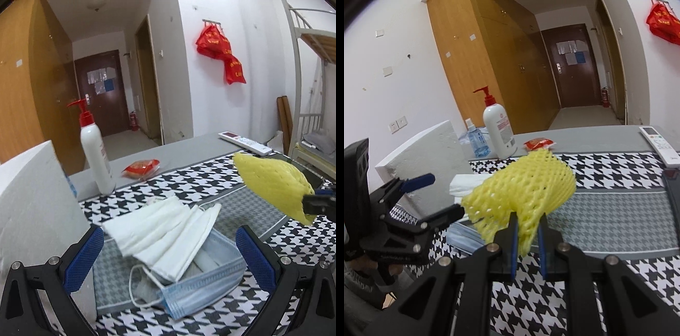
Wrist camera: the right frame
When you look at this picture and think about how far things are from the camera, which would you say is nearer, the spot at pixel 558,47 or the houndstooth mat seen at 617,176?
houndstooth mat seen at 617,176
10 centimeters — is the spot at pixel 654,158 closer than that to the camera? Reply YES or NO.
NO
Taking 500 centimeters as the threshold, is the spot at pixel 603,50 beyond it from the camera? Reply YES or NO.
NO
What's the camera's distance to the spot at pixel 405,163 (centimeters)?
23.6
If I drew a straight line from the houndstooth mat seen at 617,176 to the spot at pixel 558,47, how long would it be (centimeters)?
380.1
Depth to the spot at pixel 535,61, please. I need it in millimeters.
2242
